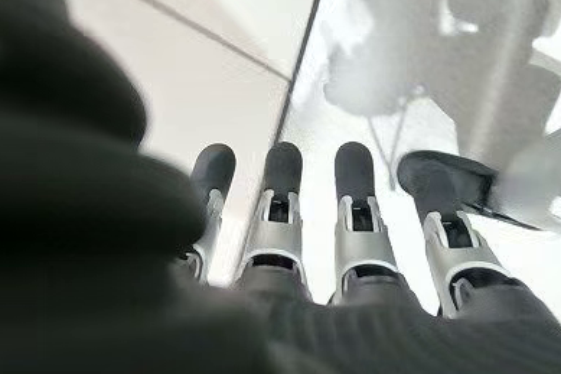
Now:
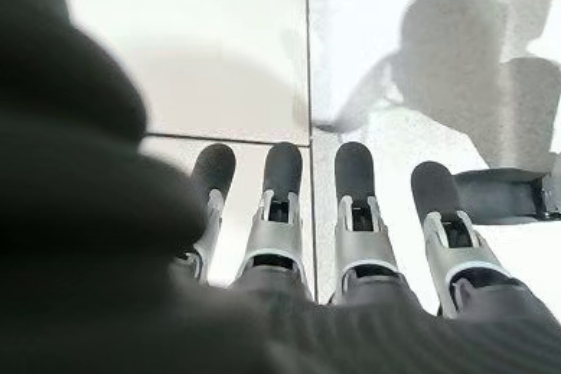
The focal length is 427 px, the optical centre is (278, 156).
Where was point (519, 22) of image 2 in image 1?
[535, 23]
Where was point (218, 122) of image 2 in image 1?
[198, 18]
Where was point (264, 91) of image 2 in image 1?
[258, 11]
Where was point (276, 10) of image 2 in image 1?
out of view
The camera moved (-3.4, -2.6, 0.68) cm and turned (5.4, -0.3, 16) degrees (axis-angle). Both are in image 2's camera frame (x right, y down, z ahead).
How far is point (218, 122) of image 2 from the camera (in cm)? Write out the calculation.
Same point in image 1: (198, 18)
Lens distortion: small
With the camera's turn undone = (198, 18) rotated by (-5.4, 0.3, -16) degrees = (173, 87)
Shift in x = 173 − 218 = -45 px
Pixels from centre = 173 − 278 = -105 px
Depth = (focal length × move right − pixels from centre × move ahead) / shift = (427 × (-3.4) − (-105) × 0.68) / (-45) = (-1451.8 − (-71.4)) / (-45) = -1380.4 / (-45) = 30.7 cm
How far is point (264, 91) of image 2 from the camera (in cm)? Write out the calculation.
Same point in image 1: (258, 11)
Lens distortion: small
With the camera's turn undone = (258, 11) rotated by (-5.4, 0.3, -16) degrees = (228, 65)
Shift in x = 228 − 264 = -36 px
Pixels from centre = 228 − 278 = -50 px
Depth = (focal length × move right − pixels from centre × move ahead) / shift = (427 × (-3.4) − (-50) × 0.68) / (-36) = (-1451.8 − (-34)) / (-36) = -1417.8 / (-36) = 39.4 cm
